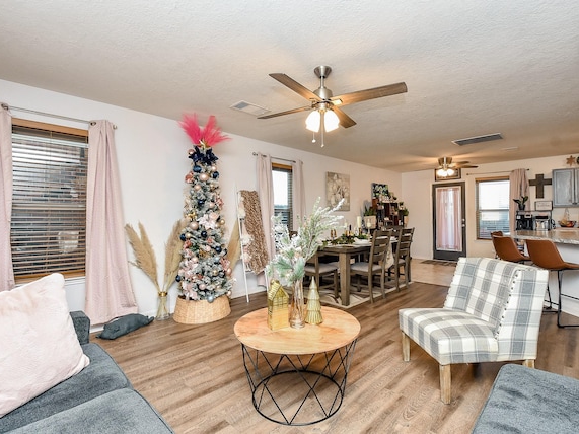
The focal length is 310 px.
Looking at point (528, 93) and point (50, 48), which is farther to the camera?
point (528, 93)

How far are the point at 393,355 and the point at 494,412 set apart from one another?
1.57 m

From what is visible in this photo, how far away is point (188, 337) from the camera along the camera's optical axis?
3.17m

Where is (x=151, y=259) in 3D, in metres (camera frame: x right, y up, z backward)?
(-1.65, -0.50, -3.71)

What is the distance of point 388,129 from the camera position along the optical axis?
4.45 meters

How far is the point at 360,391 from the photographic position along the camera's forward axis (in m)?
2.12

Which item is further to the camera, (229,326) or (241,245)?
(241,245)

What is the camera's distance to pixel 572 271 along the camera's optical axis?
368 centimetres

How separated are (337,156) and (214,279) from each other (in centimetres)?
390

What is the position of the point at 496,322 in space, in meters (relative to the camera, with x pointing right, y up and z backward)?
(1.40, -0.72, -2.05)

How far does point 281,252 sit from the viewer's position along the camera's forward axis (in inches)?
77.8

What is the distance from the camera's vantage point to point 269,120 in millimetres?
4038

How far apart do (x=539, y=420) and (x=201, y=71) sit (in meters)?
3.07

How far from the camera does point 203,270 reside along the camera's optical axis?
3644 millimetres

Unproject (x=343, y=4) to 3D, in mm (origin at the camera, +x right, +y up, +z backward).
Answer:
(325, 1280, -1845)

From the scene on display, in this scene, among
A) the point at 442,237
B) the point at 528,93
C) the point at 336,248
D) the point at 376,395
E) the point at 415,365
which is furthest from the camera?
the point at 442,237

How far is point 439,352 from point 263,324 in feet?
3.77

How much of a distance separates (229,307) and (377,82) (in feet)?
10.2

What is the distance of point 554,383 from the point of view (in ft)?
4.26

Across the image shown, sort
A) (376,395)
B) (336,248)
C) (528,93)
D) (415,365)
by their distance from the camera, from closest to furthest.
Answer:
(376,395) < (415,365) < (528,93) < (336,248)

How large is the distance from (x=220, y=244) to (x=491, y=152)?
219 inches

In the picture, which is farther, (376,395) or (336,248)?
(336,248)

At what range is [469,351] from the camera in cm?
194
